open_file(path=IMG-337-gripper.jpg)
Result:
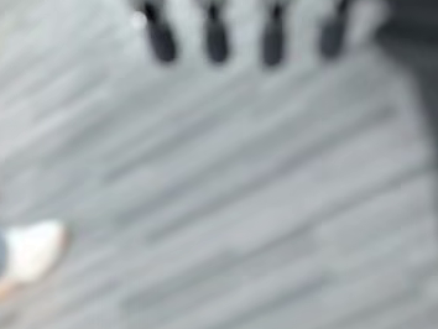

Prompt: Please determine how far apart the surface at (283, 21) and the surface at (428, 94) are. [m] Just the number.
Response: 0.113

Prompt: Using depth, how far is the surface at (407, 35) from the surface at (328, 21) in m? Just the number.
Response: 0.093

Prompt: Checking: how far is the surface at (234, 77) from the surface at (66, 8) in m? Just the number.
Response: 0.782

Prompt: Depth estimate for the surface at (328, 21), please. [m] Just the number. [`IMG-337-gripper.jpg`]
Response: 0.203

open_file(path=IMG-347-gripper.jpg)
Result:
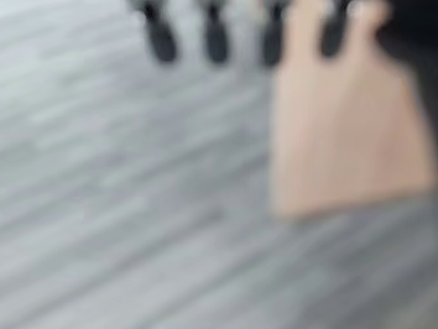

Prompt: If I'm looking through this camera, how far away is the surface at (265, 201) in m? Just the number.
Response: 0.624

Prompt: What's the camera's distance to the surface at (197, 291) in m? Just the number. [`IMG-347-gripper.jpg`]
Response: 0.537

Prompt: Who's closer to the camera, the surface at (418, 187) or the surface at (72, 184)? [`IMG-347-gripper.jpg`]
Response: surface at (418, 187)

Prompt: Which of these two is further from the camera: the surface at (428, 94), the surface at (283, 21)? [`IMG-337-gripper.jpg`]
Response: surface at (283, 21)

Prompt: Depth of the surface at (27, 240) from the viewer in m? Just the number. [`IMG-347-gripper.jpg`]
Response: 0.640

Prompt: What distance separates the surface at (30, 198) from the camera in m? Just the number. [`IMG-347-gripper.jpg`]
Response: 0.698

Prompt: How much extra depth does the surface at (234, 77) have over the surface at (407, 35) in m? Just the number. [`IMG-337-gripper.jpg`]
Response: 0.650

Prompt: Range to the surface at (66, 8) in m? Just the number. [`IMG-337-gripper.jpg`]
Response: 1.286

